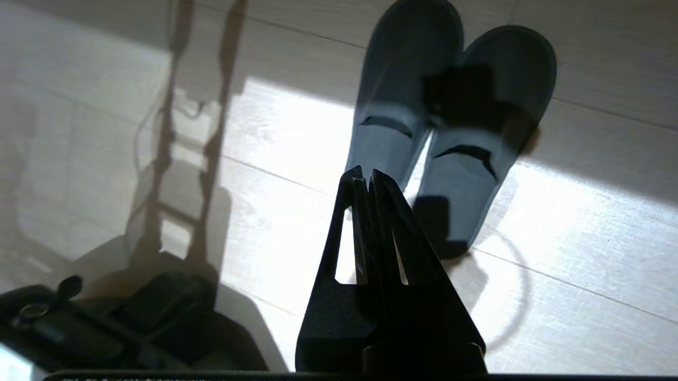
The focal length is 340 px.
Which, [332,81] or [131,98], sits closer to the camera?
[332,81]

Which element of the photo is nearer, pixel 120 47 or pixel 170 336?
pixel 170 336

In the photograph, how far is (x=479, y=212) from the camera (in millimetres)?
396

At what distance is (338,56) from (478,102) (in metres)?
0.188

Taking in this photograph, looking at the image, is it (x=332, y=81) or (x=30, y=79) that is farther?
(x=30, y=79)

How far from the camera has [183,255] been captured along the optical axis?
55.5 centimetres

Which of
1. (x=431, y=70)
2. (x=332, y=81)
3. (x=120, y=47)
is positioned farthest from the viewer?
(x=120, y=47)

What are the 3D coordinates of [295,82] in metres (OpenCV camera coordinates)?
(-0.060, -0.146, 0.458)

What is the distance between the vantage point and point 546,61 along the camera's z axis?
352mm

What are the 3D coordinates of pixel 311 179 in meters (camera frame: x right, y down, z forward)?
(-0.040, -0.016, 0.473)

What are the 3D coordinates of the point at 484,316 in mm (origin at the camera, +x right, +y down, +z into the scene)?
(184, 160, 434)

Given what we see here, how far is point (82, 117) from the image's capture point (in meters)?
0.569

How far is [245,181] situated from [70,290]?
246mm

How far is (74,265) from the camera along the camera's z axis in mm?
624

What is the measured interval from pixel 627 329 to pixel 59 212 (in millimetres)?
882

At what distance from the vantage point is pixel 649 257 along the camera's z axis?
374 millimetres

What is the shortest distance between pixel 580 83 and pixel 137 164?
0.624 m

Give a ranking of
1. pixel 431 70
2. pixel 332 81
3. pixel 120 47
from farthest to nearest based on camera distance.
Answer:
pixel 120 47 → pixel 332 81 → pixel 431 70

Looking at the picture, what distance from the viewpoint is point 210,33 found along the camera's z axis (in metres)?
0.481

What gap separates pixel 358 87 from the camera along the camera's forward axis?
0.436m

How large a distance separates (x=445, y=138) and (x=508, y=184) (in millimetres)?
105

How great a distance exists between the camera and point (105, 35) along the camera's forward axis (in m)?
0.532

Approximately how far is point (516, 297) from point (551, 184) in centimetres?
14.5
